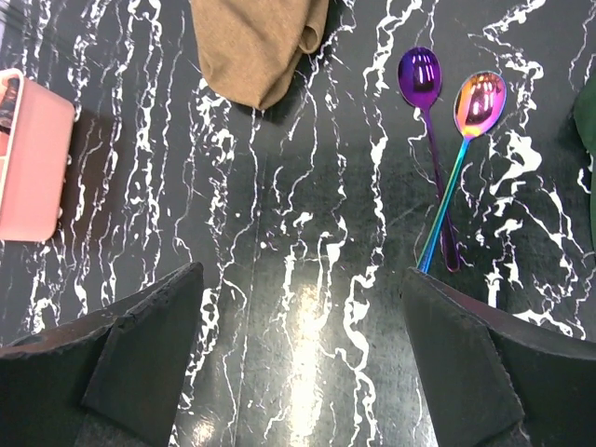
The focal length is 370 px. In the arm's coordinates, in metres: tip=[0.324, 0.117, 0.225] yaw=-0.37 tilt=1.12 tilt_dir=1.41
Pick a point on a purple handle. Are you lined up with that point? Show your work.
Purple handle: at (448, 235)
Going straight down, the gripper lands at: (390, 289)
Offset right in the picture ≈ 0.055 m
Offset up in the picture ≈ 0.047 m
Picture right, in the arm's axes = (cos(yaw), sin(yaw)) = (cos(-0.37), sin(-0.37)) = (0.932, -0.362)
Picture up, in the arm's axes = (-sin(yaw), cos(yaw)) = (0.362, 0.932)
Move = offset right × picture right + offset up × picture up = 0.055 × (0.932, -0.362) + 0.047 × (0.362, 0.932) = (0.068, 0.024) m
New position = tip + move = (0.324, 0.117) + (0.068, 0.024) = (0.392, 0.141) m
Length of the move = √(0.068² + 0.024²) = 0.072 m
Lined up (within 0.02 m)? 0.072 ≥ 0.02, so no
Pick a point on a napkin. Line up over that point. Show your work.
Napkin: at (253, 41)
Going straight down, the gripper lands at: (390, 289)
Offset right in the picture ≈ -0.118 m
Offset up in the picture ≈ 0.260 m
Picture right, in the arm's axes = (cos(yaw), sin(yaw)) = (cos(-0.37), sin(-0.37)) = (0.932, -0.362)
Picture up, in the arm's axes = (-sin(yaw), cos(yaw)) = (0.362, 0.932)
Move = offset right × picture right + offset up × picture up = -0.118 × (0.932, -0.362) + 0.260 × (0.362, 0.932) = (-0.016, 0.285) m
New position = tip + move = (0.324, 0.117) + (-0.016, 0.285) = (0.308, 0.402) m
Length of the move = √((-0.016)² + 0.285²) = 0.285 m
Lined up already (within 0.02 m)? 0.285 ≥ 0.02, so no
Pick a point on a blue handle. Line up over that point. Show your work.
Blue handle: at (425, 260)
Going straight down, the gripper lands at: (390, 289)
Offset right in the picture ≈ 0.033 m
Offset up in the picture ≈ 0.026 m
Picture right, in the arm's axes = (cos(yaw), sin(yaw)) = (cos(-0.37), sin(-0.37)) = (0.932, -0.362)
Picture up, in the arm's axes = (-sin(yaw), cos(yaw)) = (0.362, 0.932)
Move = offset right × picture right + offset up × picture up = 0.033 × (0.932, -0.362) + 0.026 × (0.362, 0.932) = (0.040, 0.012) m
New position = tip + move = (0.324, 0.117) + (0.040, 0.012) = (0.364, 0.129) m
Length of the move = √(0.040² + 0.012²) = 0.042 m
Lined up already (within 0.02 m)? 0.042 ≥ 0.02, so no
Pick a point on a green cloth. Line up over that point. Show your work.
Green cloth: at (582, 111)
Going straight down, the gripper lands at: (390, 289)
Offset right in the picture ≈ 0.162 m
Offset up in the picture ≈ 0.136 m
Picture right, in the arm's axes = (cos(yaw), sin(yaw)) = (cos(-0.37), sin(-0.37)) = (0.932, -0.362)
Picture up, in the arm's axes = (-sin(yaw), cos(yaw)) = (0.362, 0.932)
Move = offset right × picture right + offset up × picture up = 0.162 × (0.932, -0.362) + 0.136 × (0.362, 0.932) = (0.200, 0.068) m
New position = tip + move = (0.324, 0.117) + (0.200, 0.068) = (0.524, 0.185) m
Length of the move = √(0.200² + 0.068²) = 0.211 m
Lined up already (within 0.02 m)? 0.211 ≥ 0.02, so no
